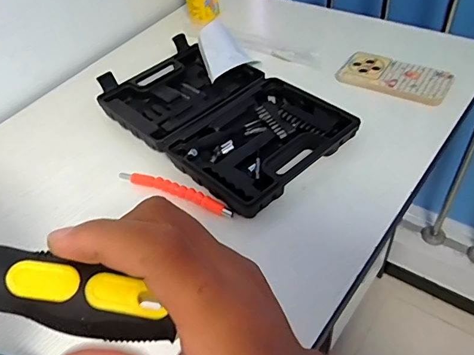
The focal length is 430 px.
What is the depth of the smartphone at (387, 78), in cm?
64.8
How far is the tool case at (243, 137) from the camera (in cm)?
62.1
